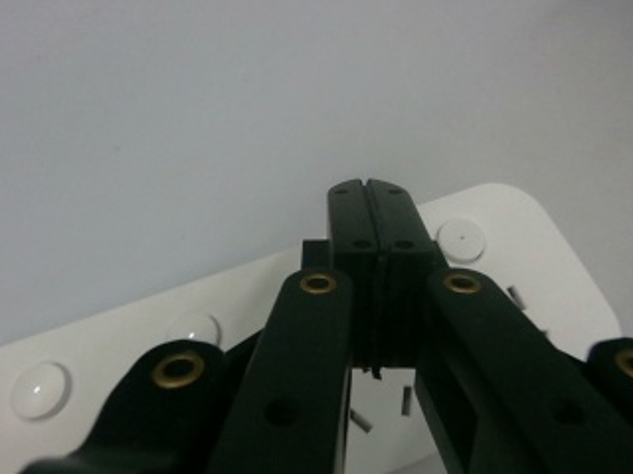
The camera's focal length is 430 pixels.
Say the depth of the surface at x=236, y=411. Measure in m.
0.052 m.
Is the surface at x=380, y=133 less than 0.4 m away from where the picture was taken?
Yes.
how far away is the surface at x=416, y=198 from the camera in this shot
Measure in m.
0.177 m.
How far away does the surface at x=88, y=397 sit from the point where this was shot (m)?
0.120 m.
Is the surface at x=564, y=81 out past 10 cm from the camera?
Yes.
